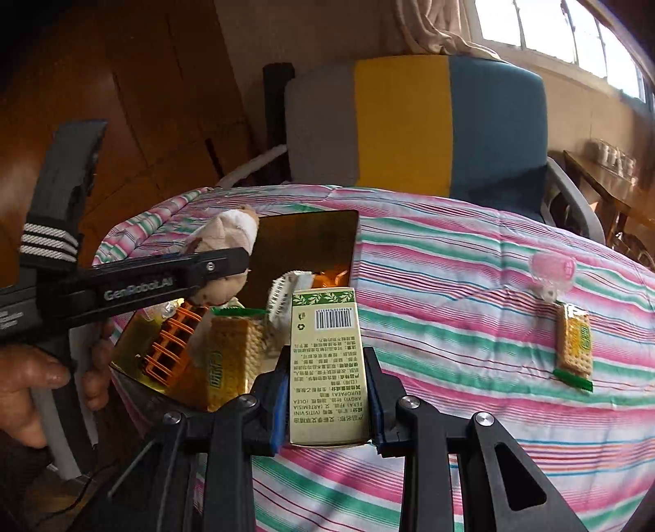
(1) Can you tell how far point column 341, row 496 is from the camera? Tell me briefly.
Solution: It's 140 millimetres away.
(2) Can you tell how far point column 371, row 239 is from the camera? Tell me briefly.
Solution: It's 355 millimetres away.
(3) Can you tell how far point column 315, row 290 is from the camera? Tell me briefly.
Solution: It's 116 millimetres away.
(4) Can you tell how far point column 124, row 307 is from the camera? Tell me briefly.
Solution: It's 85 millimetres away.
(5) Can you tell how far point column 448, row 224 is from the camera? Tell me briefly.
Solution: It's 346 millimetres away.
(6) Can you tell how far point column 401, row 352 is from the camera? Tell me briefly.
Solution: It's 224 millimetres away.
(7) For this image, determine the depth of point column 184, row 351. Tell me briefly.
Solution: 243 millimetres, roughly.
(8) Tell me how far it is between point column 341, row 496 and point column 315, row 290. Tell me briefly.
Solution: Looks like 157 millimetres.
